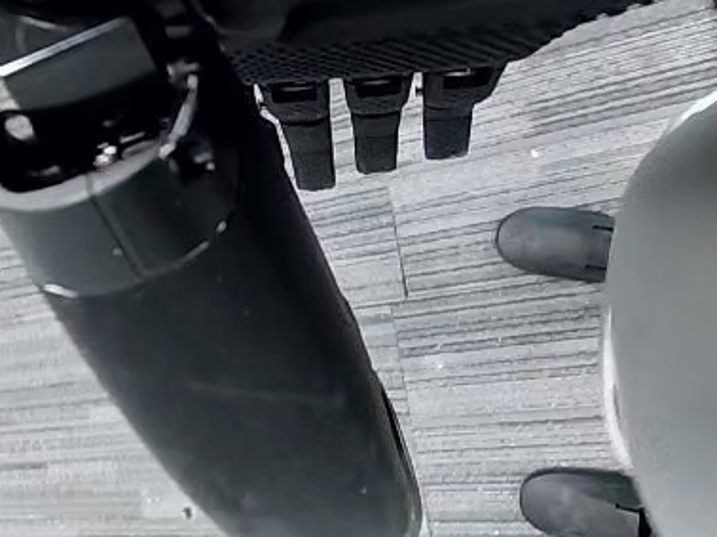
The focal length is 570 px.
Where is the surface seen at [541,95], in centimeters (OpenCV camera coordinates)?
(17.8, -17.2, 57.7)

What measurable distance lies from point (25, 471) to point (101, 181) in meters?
0.847

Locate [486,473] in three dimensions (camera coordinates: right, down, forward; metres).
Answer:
(0.124, 0.201, 0.609)

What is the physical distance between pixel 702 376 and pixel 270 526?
0.220 ft

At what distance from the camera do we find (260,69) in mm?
73

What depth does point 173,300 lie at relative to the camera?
0.199ft

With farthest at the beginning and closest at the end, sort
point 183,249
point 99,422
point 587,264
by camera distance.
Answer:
point 99,422
point 587,264
point 183,249

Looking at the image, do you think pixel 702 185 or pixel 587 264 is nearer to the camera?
pixel 702 185

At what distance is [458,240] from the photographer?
0.608m

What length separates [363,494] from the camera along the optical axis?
86 millimetres

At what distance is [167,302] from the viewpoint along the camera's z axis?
6.1 centimetres

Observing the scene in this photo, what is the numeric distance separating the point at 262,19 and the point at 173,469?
0.057 meters

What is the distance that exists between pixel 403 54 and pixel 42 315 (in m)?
0.779

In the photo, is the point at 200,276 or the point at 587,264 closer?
the point at 200,276

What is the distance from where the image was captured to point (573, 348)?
1.928 feet

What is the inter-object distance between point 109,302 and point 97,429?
0.744 m

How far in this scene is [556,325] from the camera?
23.19 inches

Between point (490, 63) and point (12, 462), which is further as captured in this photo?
point (12, 462)

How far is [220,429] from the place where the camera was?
7.2 cm

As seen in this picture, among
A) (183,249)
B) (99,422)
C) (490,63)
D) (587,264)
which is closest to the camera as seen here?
(183,249)

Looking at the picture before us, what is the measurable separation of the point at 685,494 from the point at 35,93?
0.106 metres

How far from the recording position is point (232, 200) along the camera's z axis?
0.196 ft

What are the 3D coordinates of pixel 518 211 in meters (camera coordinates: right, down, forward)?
(0.155, -0.058, 0.582)
